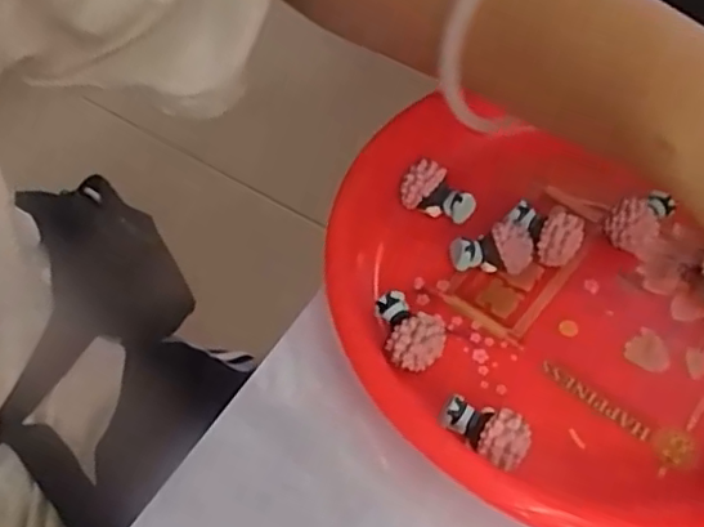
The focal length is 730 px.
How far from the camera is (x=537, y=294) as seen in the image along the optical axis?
0.275 meters

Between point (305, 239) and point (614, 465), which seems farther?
point (305, 239)

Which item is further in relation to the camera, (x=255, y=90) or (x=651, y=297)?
(x=255, y=90)

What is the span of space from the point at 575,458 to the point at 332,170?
1076mm

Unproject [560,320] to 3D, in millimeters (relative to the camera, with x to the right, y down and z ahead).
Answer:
(77, 21, 270)

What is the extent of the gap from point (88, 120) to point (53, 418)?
1.184 metres

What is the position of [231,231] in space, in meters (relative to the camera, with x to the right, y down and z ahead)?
(-0.227, -0.060, 1.374)

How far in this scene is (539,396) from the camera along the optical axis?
0.252 metres

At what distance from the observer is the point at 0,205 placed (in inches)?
10.36

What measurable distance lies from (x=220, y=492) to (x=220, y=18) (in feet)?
0.551

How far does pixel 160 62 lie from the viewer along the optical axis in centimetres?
28.5

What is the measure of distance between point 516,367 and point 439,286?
4.2 cm

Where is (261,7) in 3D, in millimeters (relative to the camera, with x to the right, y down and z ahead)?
(-33, -94, 268)

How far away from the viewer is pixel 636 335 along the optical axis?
0.874 feet

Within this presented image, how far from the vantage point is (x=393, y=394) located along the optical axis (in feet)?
0.743

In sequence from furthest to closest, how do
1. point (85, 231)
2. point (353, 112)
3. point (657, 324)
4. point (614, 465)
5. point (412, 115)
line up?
point (353, 112) → point (85, 231) → point (412, 115) → point (657, 324) → point (614, 465)

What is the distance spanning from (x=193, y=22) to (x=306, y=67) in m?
1.013

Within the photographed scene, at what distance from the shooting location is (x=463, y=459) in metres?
0.212

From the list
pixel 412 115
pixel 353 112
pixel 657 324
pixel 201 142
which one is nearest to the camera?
pixel 657 324

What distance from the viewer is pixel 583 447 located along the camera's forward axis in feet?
0.792

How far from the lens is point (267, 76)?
1.288m

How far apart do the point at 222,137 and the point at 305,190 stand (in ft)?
0.613

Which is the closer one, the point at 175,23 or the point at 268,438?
the point at 268,438
